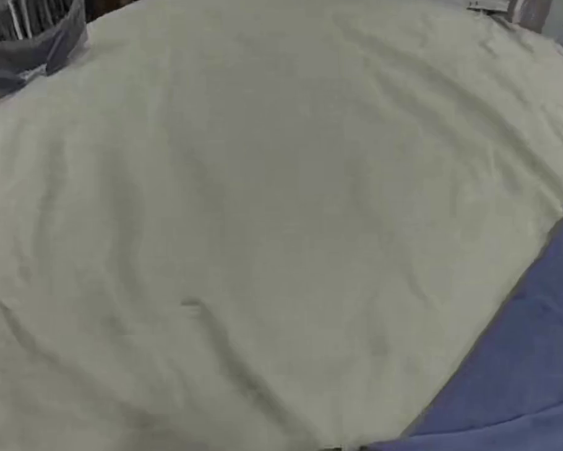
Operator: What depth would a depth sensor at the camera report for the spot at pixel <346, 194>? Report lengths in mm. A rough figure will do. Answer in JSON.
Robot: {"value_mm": 203}
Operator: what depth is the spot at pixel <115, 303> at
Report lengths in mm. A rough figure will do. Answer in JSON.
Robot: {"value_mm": 166}
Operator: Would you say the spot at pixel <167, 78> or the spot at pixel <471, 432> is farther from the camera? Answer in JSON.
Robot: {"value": "spot at pixel <167, 78>"}
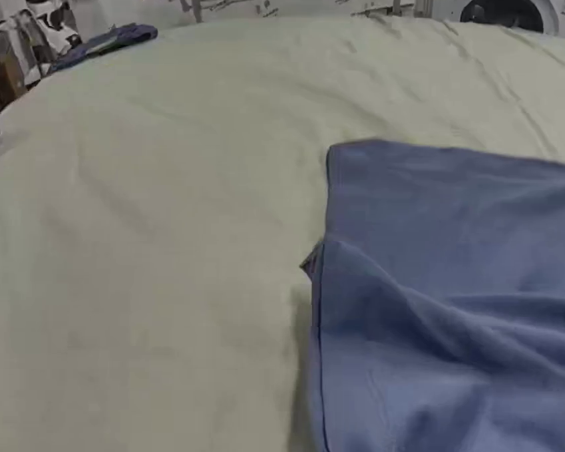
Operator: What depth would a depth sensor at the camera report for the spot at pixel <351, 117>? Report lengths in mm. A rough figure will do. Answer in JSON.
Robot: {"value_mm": 358}
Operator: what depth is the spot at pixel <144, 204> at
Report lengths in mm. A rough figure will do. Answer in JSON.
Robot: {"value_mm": 293}
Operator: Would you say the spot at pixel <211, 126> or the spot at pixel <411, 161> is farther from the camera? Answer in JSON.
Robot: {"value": "spot at pixel <211, 126>"}
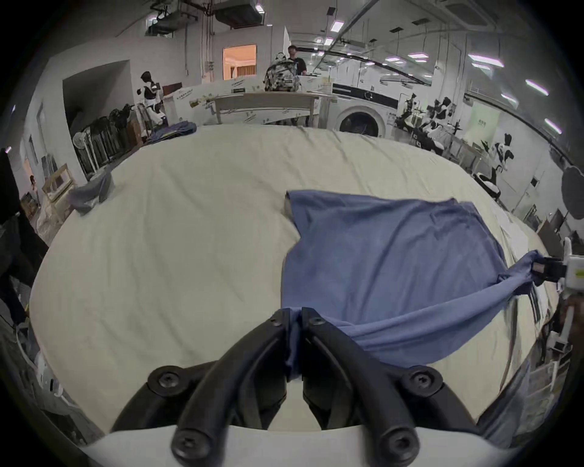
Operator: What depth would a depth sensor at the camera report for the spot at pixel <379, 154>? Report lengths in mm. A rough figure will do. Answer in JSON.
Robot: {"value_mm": 570}
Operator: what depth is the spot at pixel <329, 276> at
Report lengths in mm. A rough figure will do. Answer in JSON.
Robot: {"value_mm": 226}
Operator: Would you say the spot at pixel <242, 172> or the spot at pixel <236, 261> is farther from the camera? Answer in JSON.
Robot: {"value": "spot at pixel <242, 172>"}
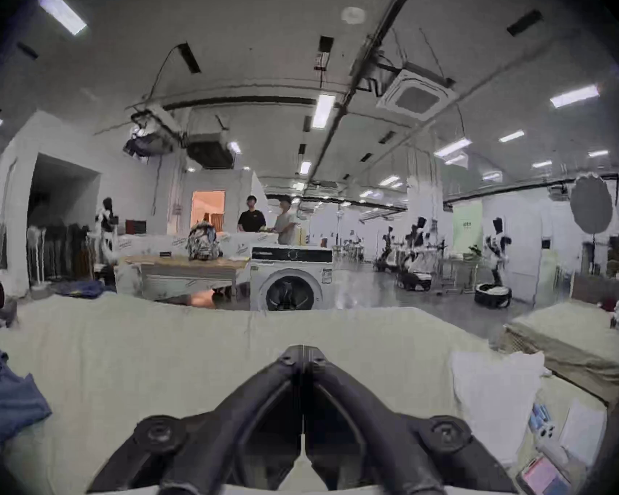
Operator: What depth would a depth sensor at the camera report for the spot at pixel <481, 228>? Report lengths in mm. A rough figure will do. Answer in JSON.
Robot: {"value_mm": 3507}
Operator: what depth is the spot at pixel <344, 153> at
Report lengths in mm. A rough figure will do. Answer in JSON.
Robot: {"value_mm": 7577}
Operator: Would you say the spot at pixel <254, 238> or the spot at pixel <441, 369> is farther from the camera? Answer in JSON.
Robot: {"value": "spot at pixel <254, 238>"}
